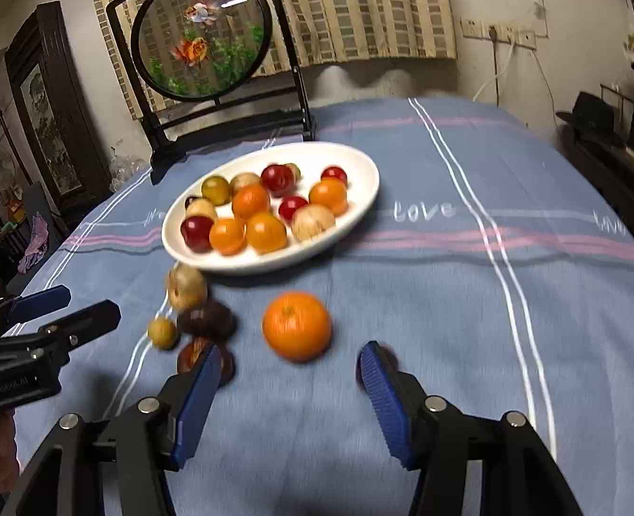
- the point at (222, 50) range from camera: 43.3 centimeters.
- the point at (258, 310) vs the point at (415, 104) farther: The point at (415, 104).
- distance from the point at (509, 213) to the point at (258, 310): 26.4 centimeters.
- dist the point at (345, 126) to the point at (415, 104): 18.2 centimeters.
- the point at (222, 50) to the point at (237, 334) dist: 52.2 centimeters.
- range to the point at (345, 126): 51.7 centimeters.
